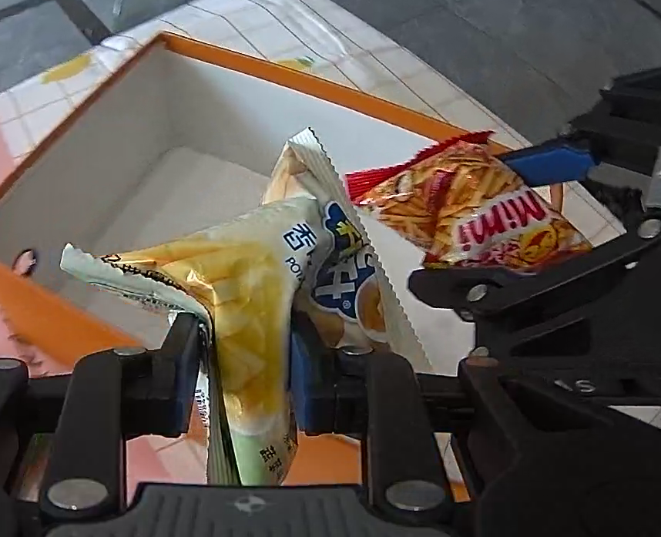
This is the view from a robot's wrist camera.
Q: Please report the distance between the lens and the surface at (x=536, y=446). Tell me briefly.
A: Seen from the camera, the surface at (x=536, y=446) lies at a depth of 2.9 in.
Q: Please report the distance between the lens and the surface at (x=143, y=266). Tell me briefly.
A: Seen from the camera, the surface at (x=143, y=266) lies at a depth of 5.2 in.
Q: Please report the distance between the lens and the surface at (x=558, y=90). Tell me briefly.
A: Seen from the camera, the surface at (x=558, y=90) lies at a depth of 49.6 in.
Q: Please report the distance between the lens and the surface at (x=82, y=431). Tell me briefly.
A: Seen from the camera, the surface at (x=82, y=431) lies at a depth of 2.9 in.
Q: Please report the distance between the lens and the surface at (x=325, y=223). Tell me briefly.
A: Seen from the camera, the surface at (x=325, y=223) lies at a depth of 6.1 in.
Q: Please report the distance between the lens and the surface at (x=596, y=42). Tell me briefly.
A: Seen from the camera, the surface at (x=596, y=42) lies at a depth of 55.7 in.
